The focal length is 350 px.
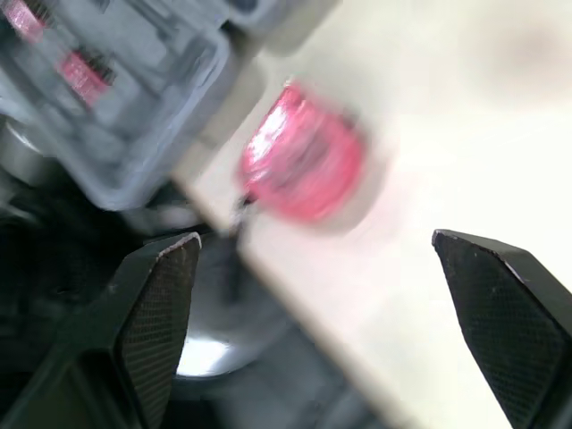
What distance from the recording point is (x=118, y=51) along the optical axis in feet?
0.722

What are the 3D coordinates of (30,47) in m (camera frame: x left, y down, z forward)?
(0.198, -0.127, 0.265)

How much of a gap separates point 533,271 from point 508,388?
0.080 feet

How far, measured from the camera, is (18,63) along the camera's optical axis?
26.7cm

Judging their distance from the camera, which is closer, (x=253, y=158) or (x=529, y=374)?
(x=529, y=374)

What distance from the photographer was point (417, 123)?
16.0cm

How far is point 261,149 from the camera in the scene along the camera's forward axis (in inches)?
6.71

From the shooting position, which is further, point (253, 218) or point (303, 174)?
point (253, 218)

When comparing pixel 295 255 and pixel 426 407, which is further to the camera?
pixel 295 255

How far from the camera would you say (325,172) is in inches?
6.20

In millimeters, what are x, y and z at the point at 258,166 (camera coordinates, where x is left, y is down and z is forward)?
(15, -23, 170)

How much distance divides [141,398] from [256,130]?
0.150 metres

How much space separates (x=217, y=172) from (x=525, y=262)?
0.157 metres

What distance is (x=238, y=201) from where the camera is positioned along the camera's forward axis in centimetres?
19.1

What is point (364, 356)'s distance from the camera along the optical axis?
16.3cm

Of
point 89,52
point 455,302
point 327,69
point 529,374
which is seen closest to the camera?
point 529,374

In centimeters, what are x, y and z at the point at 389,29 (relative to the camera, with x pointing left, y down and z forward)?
(-4.8, -8.9, 16.7)

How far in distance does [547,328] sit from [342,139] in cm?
11.3

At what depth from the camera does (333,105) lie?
0.573 ft

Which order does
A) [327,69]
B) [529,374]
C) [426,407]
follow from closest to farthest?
1. [529,374]
2. [426,407]
3. [327,69]

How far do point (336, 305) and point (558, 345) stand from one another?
0.381 ft

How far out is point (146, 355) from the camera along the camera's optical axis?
0.064 m

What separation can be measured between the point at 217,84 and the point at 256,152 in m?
0.045
